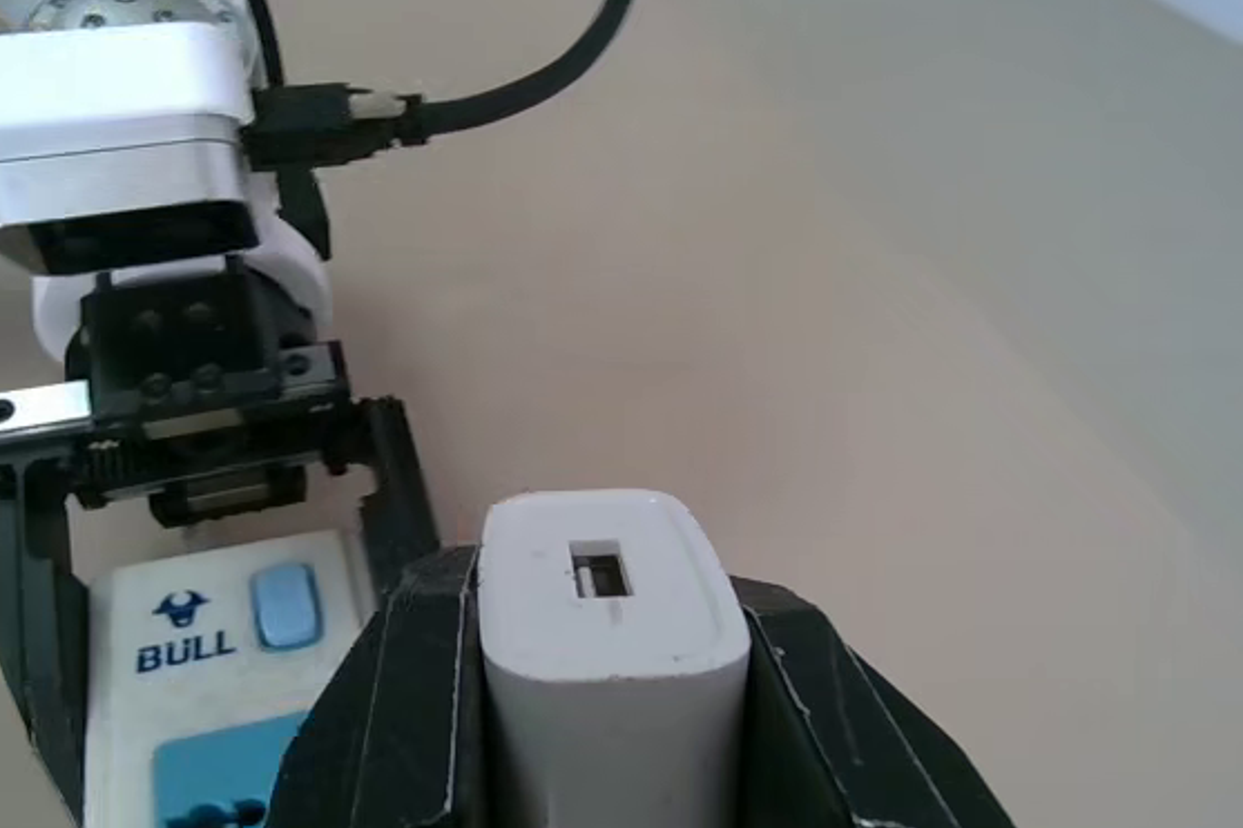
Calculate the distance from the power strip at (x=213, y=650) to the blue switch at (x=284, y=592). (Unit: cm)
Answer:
around 2 centimeters
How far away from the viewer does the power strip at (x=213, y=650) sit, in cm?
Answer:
around 17 centimeters
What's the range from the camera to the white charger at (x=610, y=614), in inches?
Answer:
around 3 inches
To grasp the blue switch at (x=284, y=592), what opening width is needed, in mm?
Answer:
around 13 millimeters
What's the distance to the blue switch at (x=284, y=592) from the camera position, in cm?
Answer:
around 18 centimeters
